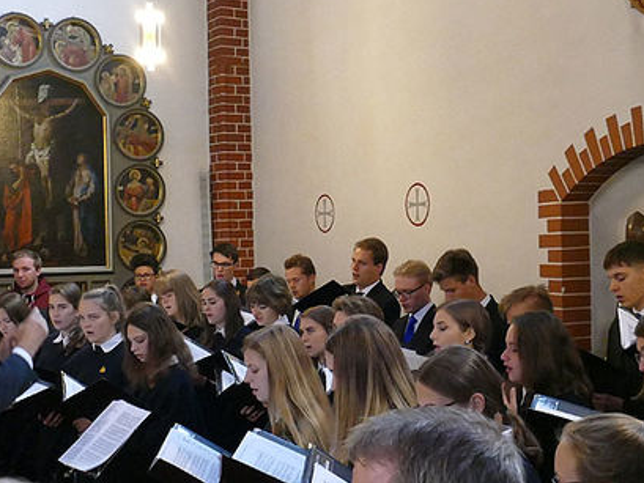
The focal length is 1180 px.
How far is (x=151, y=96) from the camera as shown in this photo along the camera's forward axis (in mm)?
12421

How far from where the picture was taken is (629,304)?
6574 millimetres

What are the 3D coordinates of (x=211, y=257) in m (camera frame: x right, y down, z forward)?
(-1.08, 0.16, 11.72)

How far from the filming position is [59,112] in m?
11.9

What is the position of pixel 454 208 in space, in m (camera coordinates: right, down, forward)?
(1.04, -0.26, 9.26)

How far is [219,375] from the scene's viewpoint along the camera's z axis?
672 cm

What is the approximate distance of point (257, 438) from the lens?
3789 millimetres

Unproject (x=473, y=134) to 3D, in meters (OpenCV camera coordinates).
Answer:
(1.17, -0.82, 9.07)

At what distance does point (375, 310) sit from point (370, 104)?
3868 mm

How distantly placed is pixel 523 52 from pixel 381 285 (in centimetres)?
199

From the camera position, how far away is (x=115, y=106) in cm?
1219

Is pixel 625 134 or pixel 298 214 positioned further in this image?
pixel 298 214

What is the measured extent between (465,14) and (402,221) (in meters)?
1.83

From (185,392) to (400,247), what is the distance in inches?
179

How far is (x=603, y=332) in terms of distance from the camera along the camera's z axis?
26.9 ft

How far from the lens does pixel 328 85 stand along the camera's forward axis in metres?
11.0

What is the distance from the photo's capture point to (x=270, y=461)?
3.75 metres

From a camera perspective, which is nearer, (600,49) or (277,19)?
(600,49)

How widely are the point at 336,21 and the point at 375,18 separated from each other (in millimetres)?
686

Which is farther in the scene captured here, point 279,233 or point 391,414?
point 279,233

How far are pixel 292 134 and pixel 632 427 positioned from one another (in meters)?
8.87

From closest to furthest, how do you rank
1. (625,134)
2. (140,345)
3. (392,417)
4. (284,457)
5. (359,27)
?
(392,417)
(284,457)
(140,345)
(625,134)
(359,27)

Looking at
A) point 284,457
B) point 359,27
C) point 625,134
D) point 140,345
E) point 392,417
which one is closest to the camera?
point 392,417
